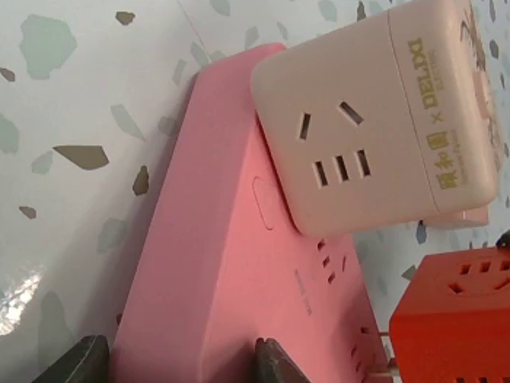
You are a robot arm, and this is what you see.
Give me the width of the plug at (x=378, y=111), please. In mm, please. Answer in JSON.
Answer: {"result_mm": 60}
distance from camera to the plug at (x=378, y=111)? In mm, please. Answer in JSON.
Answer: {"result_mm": 150}
